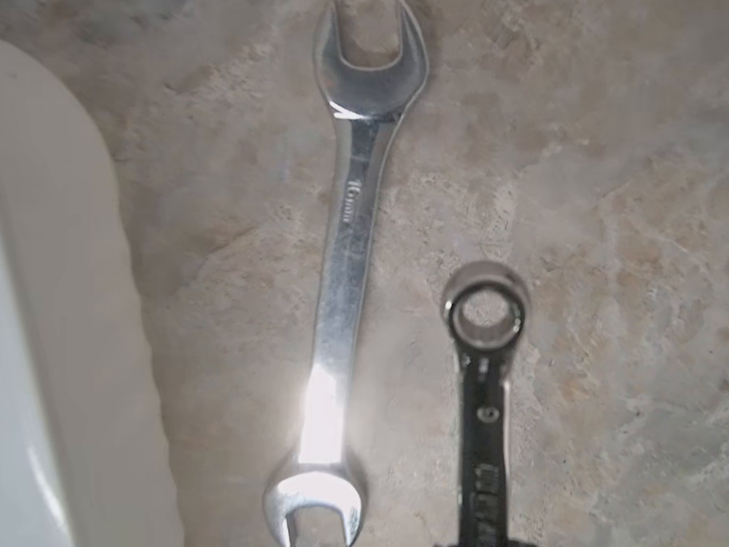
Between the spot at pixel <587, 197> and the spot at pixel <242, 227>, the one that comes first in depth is the spot at pixel <587, 197>.
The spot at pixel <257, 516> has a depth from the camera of 214 millimetres.
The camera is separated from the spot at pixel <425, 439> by 195 millimetres.
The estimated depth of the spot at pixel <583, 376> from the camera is 178 millimetres.
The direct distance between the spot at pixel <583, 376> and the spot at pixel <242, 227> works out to 124 millimetres.
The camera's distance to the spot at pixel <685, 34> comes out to 144 millimetres.
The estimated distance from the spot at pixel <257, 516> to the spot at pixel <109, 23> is 160 millimetres.
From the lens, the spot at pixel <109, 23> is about 179 millimetres away.
